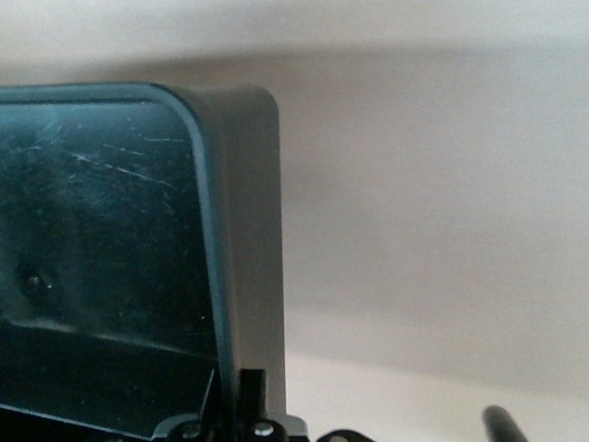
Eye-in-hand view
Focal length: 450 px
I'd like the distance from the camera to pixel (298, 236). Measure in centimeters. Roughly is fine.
It's about 37 centimeters away.
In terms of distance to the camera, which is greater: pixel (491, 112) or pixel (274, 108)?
My answer is pixel (491, 112).
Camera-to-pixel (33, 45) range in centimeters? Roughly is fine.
Pixel (33, 45) sits about 36 centimeters away.
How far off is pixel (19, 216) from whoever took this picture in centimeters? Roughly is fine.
The camera is 28 centimeters from pixel (19, 216).
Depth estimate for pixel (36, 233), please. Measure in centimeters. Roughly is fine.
28 centimeters or so.
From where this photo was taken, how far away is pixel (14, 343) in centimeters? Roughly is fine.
31 centimeters or so.
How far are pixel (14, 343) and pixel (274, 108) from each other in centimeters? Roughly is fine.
Roughly 25 centimeters in a straight line.
